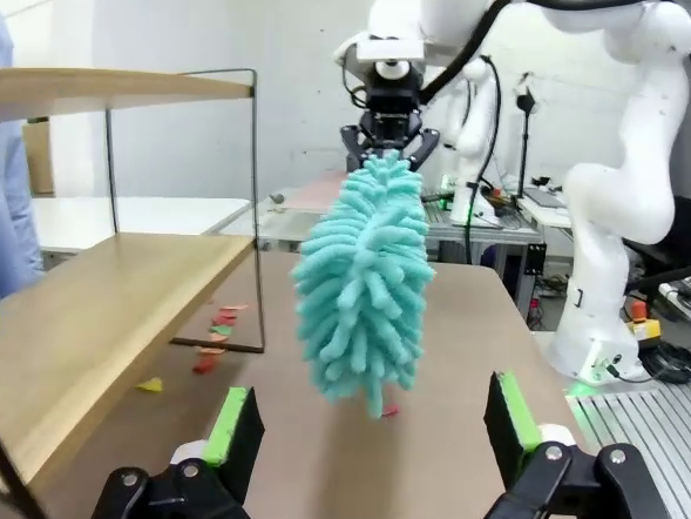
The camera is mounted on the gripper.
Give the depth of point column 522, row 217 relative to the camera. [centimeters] approximately 193.1 cm
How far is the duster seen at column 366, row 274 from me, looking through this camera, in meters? approximately 0.191 m
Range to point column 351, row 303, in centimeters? approximately 18.4 cm
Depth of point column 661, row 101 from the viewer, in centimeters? approximately 53.4 cm
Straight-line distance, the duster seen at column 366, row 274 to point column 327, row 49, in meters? approximately 3.243 m
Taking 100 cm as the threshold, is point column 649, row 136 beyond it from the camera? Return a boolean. false
